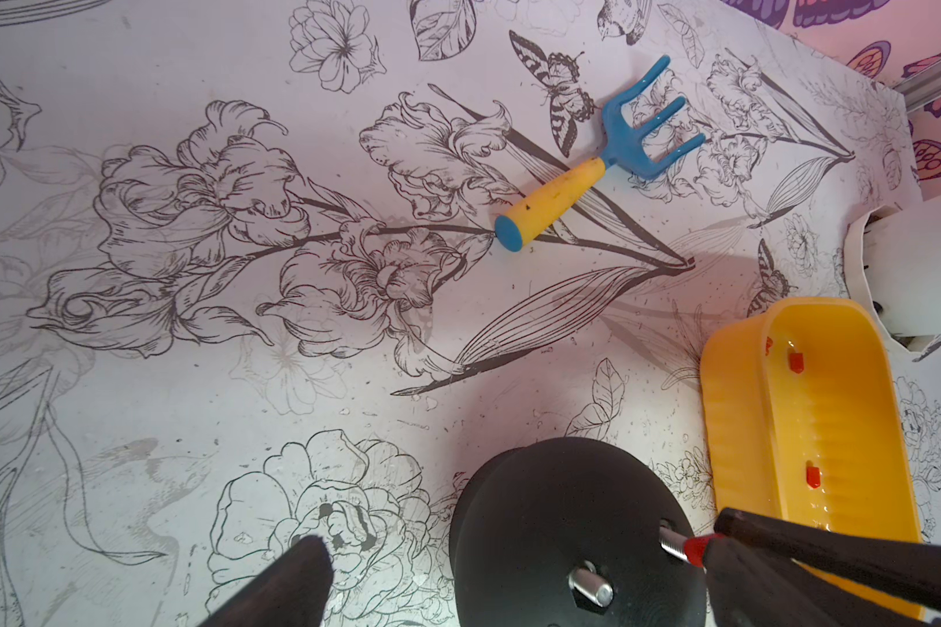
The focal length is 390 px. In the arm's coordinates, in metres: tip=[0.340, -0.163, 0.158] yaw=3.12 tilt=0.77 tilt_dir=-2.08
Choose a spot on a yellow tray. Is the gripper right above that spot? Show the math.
Yellow tray: pixel (735, 421)
Where the gripper would land: (415, 481)
Offset right in the image ≈ 0.226 m
Offset up in the image ≈ 0.032 m
Image right, in the arm's axes = (cos(yaw), sin(yaw)) = (cos(3.12), sin(3.12)) = (-1.000, 0.022)
Image up, in the arm's axes = (-sin(yaw), cos(yaw)) = (-0.022, -1.000)
Move = offset right × image right + offset up × image up = 0.226 × (-1.000, 0.022) + 0.032 × (-0.022, -1.000) = (-0.227, -0.027) m
Target = tip + move = (0.340, -0.163) + (-0.227, -0.027) = (0.113, -0.190) m
Distance to move = √((-0.227)² + (-0.027)²) = 0.229 m
Lined up (within 0.02 m)? 0.229 ≥ 0.02, so no
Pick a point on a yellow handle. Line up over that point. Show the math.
Yellow handle: pixel (561, 191)
Where the gripper would land: (415, 481)
Offset right in the image ≈ 0.086 m
Offset up in the image ≈ 0.179 m
Image right, in the arm's axes = (cos(yaw), sin(yaw)) = (cos(3.12), sin(3.12)) = (-1.000, 0.022)
Image up, in the arm's axes = (-sin(yaw), cos(yaw)) = (-0.022, -1.000)
Move = offset right × image right + offset up × image up = 0.086 × (-1.000, 0.022) + 0.179 × (-0.022, -1.000) = (-0.090, -0.177) m
Target = tip + move = (0.340, -0.163) + (-0.090, -0.177) = (0.250, -0.340) m
Distance to move = √((-0.090)² + (-0.177)²) = 0.199 m
Lined up before the move (within 0.02 m)? 0.199 ≥ 0.02, so no
